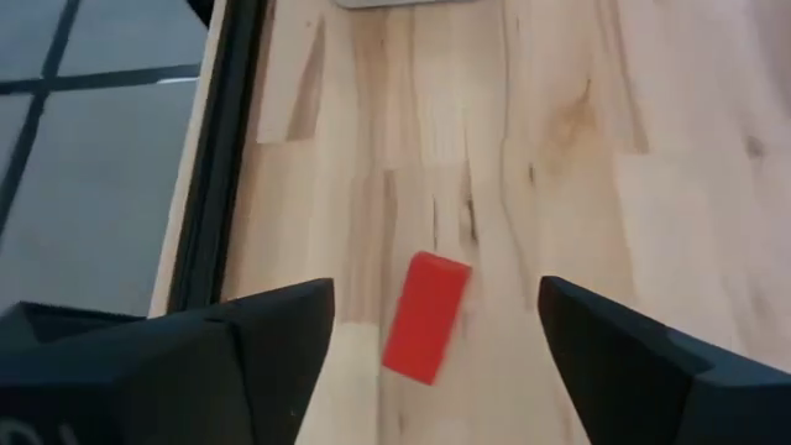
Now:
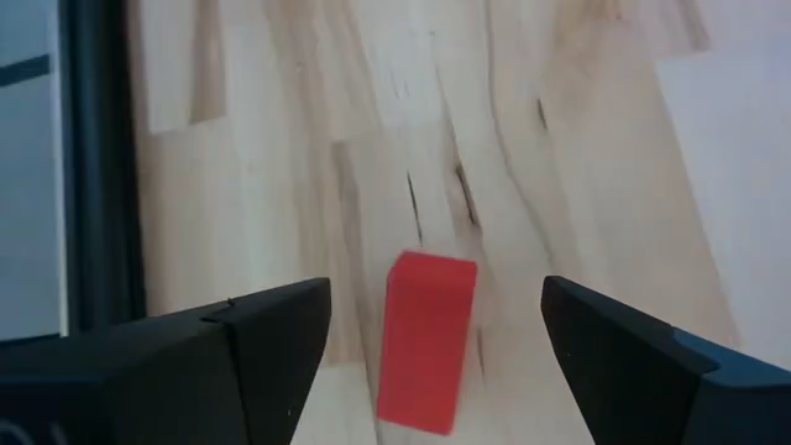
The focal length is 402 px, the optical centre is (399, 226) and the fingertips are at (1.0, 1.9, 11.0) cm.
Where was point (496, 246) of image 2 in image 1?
[487, 257]
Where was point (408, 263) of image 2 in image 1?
[421, 260]
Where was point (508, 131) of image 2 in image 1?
[507, 183]
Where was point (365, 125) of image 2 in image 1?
[410, 162]
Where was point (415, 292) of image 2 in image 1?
[424, 281]
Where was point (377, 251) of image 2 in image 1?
[402, 249]
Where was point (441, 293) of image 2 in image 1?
[442, 284]
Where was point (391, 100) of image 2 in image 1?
[431, 150]
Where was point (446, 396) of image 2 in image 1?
[435, 353]
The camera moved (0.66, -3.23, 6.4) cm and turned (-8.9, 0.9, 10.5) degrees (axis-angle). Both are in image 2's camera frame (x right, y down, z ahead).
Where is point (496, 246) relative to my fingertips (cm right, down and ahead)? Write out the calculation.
In image 1: (487, 257)
Lens distortion: small
Corrected for the turn = (487, 257) rotated by (8.9, -0.9, -10.5) degrees = (479, 179)
Disparity in y = 179 − 246 = -67 px
Pixels from centre = 179 − 226 = -47 px
Depth = (focal length × move down − pixels from centre × move ahead) ÷ disparity = (402 × (-3.23) − (-47) × 6.4) ÷ (-67) = (-1298.46 − (-300.8)) ÷ (-67) = -997.66 ÷ (-67) = 14.9 cm
Right of the camera = (x − centre x) × depth ÷ focal length = (496 − 399) × 14.9 ÷ 402 = 3.6 cm
Down from the camera = (y − centre y) × depth ÷ focal length = (246 − 226) × 14.9 ÷ 402 = 0.7 cm
From the fingertips = (right, down, depth) − fingertips = (3.6, 0.7, 14.9) − (1.0, 1.9, 11.0) = (2.6, -1.2, 3.9) cm
Between the fingers? no
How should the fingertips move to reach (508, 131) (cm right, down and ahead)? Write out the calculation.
In image 1: (507, 183)
Lens distortion: small
Corrected for the turn = (507, 183) rotated by (8.9, -0.9, -10.5) degrees = (488, 100)
Disparity in y = 100 − 131 = -31 px
Pixels from centre = 100 − 226 = -126 px
Depth = (focal length × move down − pixels from centre × move ahead) ÷ disparity = (402 × (-3.23) − (-126) × 6.4) ÷ (-31) = (-1298.46 − (-806.4)) ÷ (-31) = -492.06 ÷ (-31) = 15.9 cm
Right of the camera = (x − centre x) × depth ÷ focal length = (508 − 399) × 15.9 ÷ 402 = 4.3 cm
Down from the camera = (y − centre y) × depth ÷ focal length = (131 − 226) × 15.9 ÷ 402 = -3.8 cm
From the fingertips = (right, down, depth) − fingertips = (4.3, -3.8, 15.9) − (1.0, 1.9, 11.0) = (3.3, -5.7, 4.9) cm
Between the fingers? no
